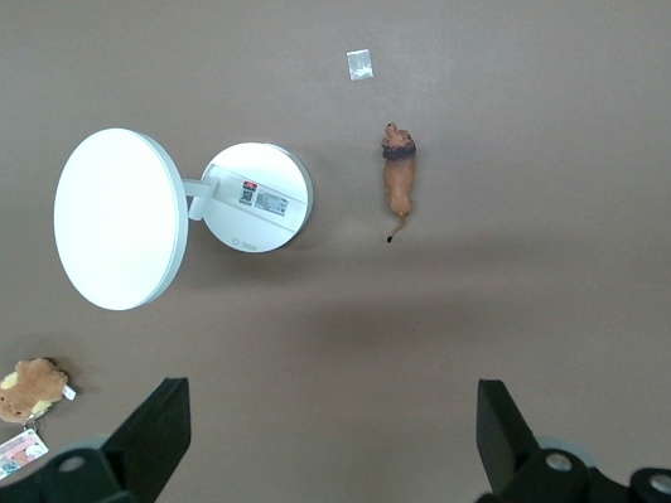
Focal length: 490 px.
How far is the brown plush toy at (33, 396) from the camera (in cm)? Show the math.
Physical size: about 5.8 cm
Edges: (11, 373), (46, 410)
Apparent size = sqrt((46 - 11)^2 + (410 - 373)^2) = 51 px
Depth = focal length * physical size / apparent size = 490 * 5.8 / 51 = 55.7 cm
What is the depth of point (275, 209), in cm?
52.2
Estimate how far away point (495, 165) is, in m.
0.533
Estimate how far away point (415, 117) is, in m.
0.531
